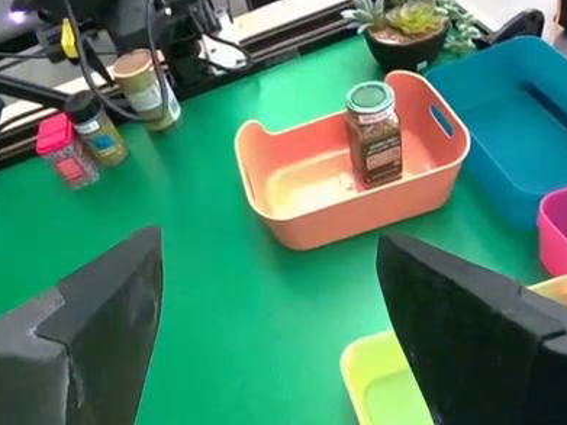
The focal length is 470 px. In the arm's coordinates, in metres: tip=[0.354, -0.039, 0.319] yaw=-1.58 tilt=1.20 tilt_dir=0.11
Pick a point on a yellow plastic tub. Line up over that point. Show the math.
Yellow plastic tub: pixel (379, 380)
Spot straight below the gripper: below the picture
Offset right in the picture: about 0.021 m
Offset up in the picture: about 0.090 m
Picture right, in the arm's axes = (cos(yaw), sin(yaw)) = (cos(-1.58), sin(-1.58)) = (-0.009, -1.000)
Picture up, in the arm's axes = (-sin(yaw), cos(yaw)) = (1.000, -0.009)
Move = offset right * picture right + offset up * picture up = 0.021 * (-0.009, -1.000) + 0.090 * (1.000, -0.009) = (0.090, -0.022) m
New position = tip + move = (0.354, -0.039) + (0.090, -0.022) = (0.444, -0.061) m
Length of the move = sqrt(0.090^2 + (-0.022)^2) = 0.093 m
Lined up to begin with (within 0.02 m)? 0.093 >= 0.02, so no
